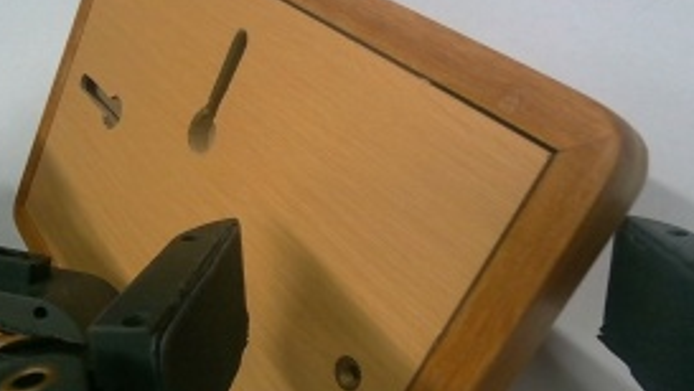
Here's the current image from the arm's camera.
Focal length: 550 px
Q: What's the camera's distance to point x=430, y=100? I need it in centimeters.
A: 10
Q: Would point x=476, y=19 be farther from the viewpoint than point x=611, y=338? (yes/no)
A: Yes.
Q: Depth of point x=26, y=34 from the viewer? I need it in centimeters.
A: 30
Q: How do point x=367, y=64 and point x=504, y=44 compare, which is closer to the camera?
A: point x=367, y=64
